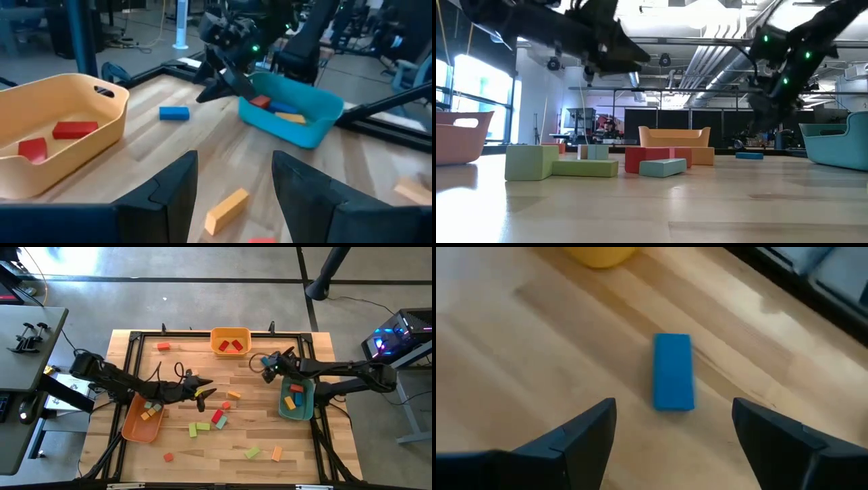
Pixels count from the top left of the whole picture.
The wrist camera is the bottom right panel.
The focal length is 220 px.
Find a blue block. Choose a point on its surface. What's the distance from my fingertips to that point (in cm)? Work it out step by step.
Where the fingertips would meet: at (677, 406), depth ~ 10.9 cm
Blue block: at (673, 372), depth ~ 16.7 cm
Ahead = object depth - fingertip depth = 16.7 - 10.9 = 5.8 cm
Right of the fingertips ~ 0.2 cm
Down from the fingertips ~ -1.6 cm
Straight-line distance = sqrt(ahead**2 + right**2 + down**2) = sqrt(5.8**2 + 0.2**2 + (-1.6)**2) = 6.0 cm
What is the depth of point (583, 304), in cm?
18.9
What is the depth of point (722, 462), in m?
0.17
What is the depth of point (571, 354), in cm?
17.4
